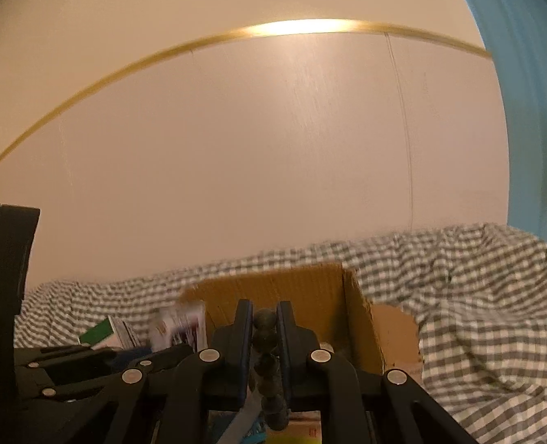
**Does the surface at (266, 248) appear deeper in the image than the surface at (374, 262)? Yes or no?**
yes

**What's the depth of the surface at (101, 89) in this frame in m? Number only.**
0.361

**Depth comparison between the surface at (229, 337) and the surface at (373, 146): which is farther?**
surface at (373, 146)

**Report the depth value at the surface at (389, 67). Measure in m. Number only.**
0.349

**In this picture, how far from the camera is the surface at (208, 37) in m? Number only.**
0.344

